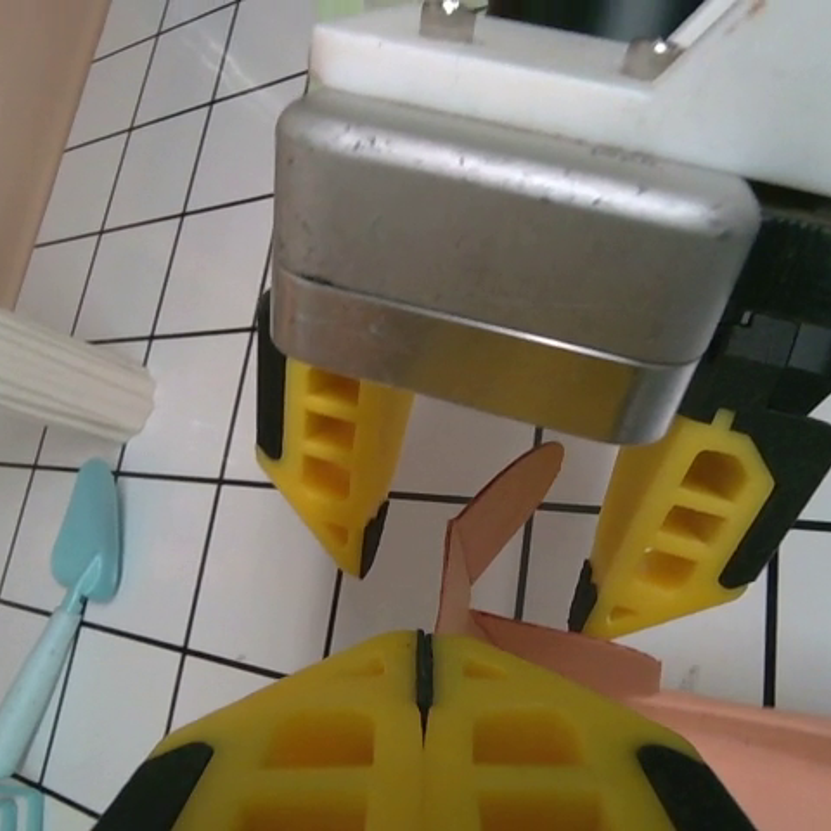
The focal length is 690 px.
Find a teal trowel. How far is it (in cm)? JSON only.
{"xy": [85, 563], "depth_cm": 44.7}
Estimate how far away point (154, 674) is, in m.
0.400
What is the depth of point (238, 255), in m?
0.468
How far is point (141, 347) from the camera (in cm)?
49.5
